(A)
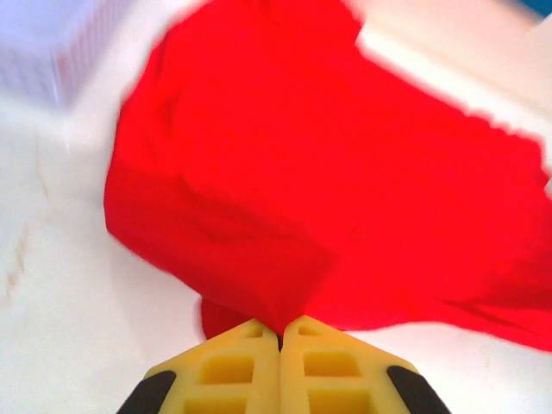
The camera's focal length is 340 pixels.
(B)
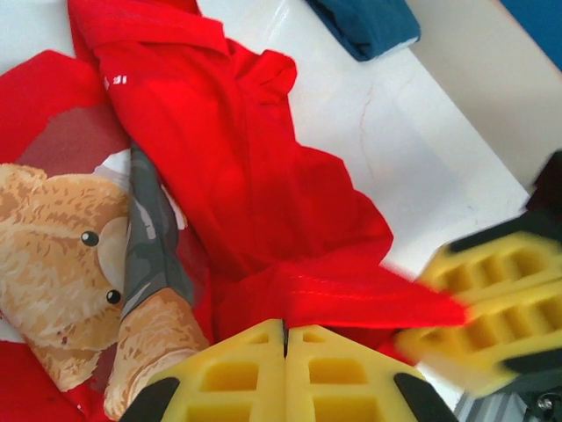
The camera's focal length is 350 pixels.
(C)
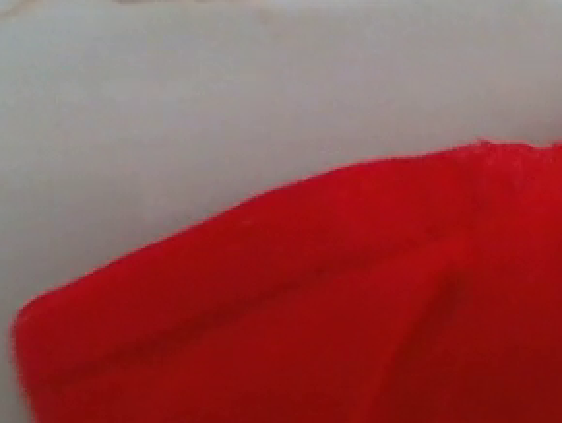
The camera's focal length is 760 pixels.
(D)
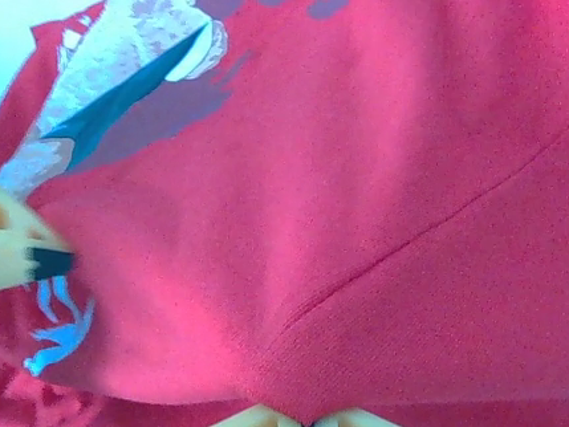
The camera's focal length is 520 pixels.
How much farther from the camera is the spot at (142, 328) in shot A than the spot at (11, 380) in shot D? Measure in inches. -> 1.6 in
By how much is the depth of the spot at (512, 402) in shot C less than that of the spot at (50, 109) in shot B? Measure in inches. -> 4.4 in
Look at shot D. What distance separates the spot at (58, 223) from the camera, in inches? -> 7.7 in
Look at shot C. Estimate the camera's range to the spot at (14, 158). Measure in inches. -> 4.1 in
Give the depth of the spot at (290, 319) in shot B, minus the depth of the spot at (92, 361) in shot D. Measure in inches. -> -3.7 in
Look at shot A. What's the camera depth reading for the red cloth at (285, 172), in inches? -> 13.3 in
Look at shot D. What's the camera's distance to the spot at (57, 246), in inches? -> 7.2 in
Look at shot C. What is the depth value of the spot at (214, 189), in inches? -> 4.4 in
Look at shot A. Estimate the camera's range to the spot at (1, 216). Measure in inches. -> 9.8 in
